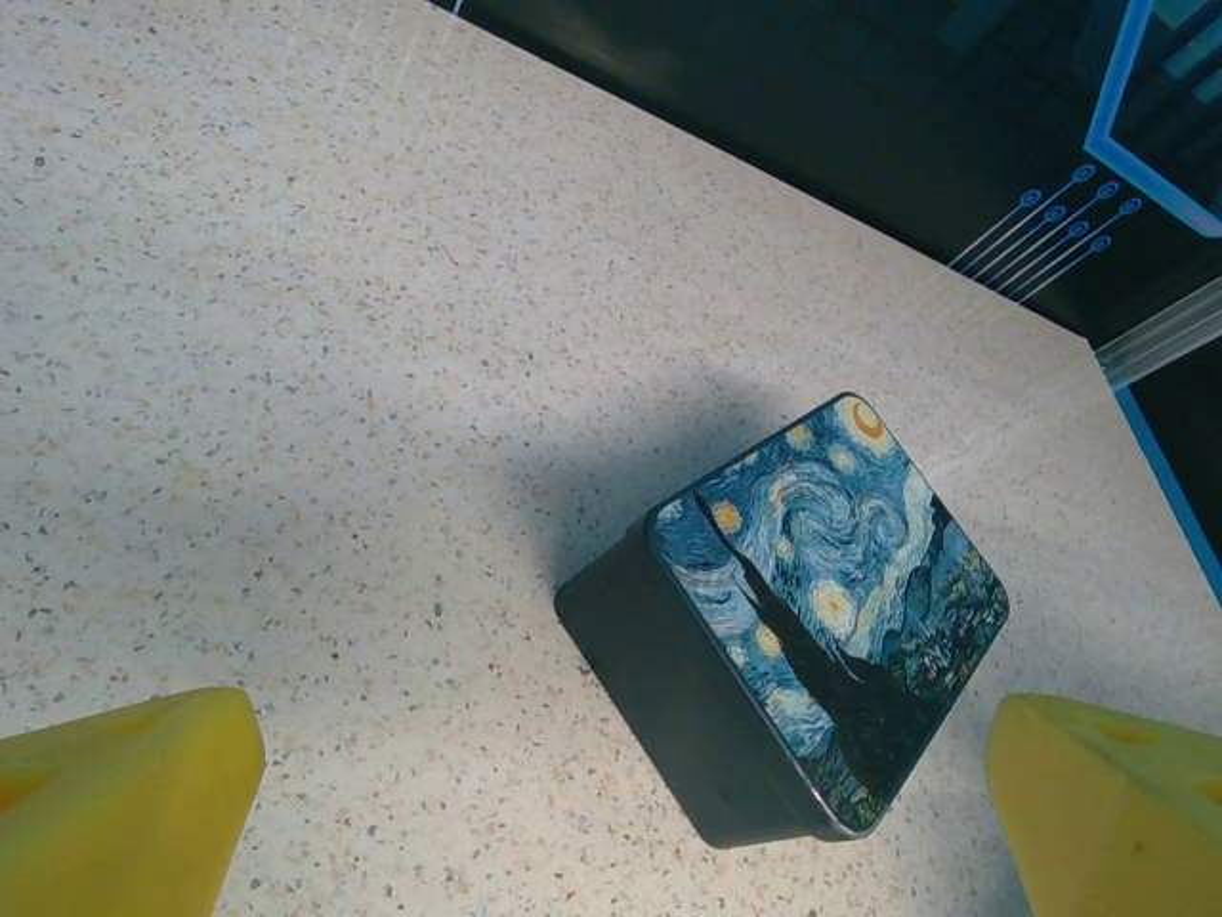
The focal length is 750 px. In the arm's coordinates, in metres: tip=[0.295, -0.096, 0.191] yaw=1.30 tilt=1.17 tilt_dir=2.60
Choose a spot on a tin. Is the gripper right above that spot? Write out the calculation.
Tin: pixel (821, 612)
Going straight down, the gripper lands at: (304, 869)
Offset right in the picture ≈ 0.151 m
Offset up in the picture ≈ 0.090 m
Picture right, in the arm's axes = (cos(yaw), sin(yaw)) = (cos(1.30), sin(1.30)) = (0.267, 0.964)
Picture up, in the arm's axes = (-sin(yaw), cos(yaw)) = (-0.964, 0.267)
Move = offset right × picture right + offset up × picture up = 0.151 × (0.267, 0.964) + 0.090 × (-0.964, 0.267) = (-0.046, 0.170) m
Goal = tip + move = (0.295, -0.096) + (-0.046, 0.170) = (0.249, 0.074) m
Distance to move = √((-0.046)² + 0.170²) = 0.176 m
Lined up (within 0.02 m)? 0.176 ≥ 0.02, so no
